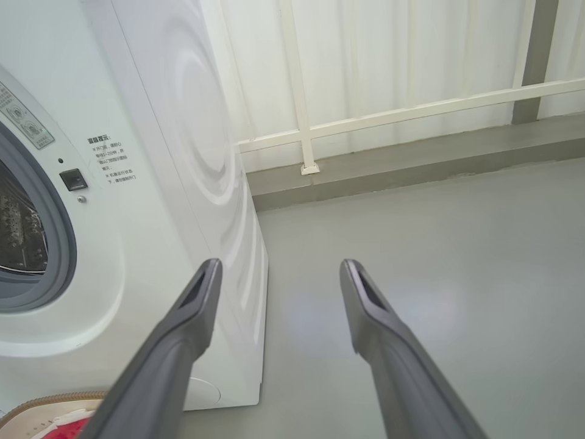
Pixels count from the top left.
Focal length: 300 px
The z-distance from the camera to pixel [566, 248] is 76.5 cm.
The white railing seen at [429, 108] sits 123.7 cm from the camera.
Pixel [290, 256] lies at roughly 93.8 cm from the camera.
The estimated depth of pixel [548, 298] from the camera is 64.7 cm.
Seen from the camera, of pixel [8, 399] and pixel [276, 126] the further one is pixel [276, 126].
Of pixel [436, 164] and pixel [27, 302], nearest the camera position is pixel [27, 302].
